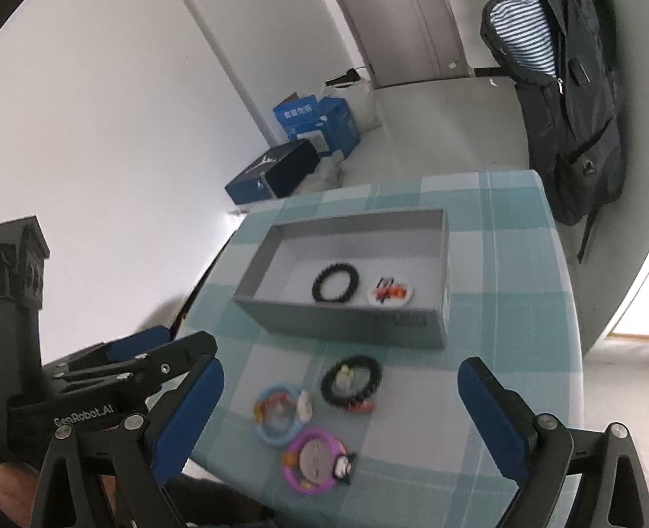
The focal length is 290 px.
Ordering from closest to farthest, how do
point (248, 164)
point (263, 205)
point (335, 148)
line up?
point (263, 205) → point (248, 164) → point (335, 148)

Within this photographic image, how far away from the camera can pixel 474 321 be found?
212 mm

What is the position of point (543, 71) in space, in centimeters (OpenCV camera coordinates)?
(29.3, -27.2, 25.0)

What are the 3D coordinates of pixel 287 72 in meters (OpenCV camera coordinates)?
(-0.233, -1.125, 1.444)

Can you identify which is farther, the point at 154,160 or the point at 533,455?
the point at 154,160

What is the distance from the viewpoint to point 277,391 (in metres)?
0.245

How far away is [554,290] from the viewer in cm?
18.9

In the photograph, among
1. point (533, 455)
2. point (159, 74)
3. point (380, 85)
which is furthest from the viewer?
point (380, 85)

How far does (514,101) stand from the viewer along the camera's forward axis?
1.277 meters

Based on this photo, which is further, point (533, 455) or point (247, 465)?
point (247, 465)

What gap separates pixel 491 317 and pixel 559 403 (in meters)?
0.092

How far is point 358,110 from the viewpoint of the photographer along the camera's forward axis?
1472mm

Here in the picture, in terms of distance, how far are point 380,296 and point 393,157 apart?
119.0 cm

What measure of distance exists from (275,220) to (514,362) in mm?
368

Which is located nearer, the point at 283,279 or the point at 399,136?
the point at 283,279

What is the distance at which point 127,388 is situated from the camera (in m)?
0.099

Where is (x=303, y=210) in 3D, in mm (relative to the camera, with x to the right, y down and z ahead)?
(-31, -78, 423)

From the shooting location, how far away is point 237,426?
23.9cm

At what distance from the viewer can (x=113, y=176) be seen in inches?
31.26

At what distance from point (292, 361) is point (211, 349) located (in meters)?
0.123

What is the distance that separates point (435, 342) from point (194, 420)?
17.7cm

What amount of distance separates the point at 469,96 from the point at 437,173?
3.213 ft

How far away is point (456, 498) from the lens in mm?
130
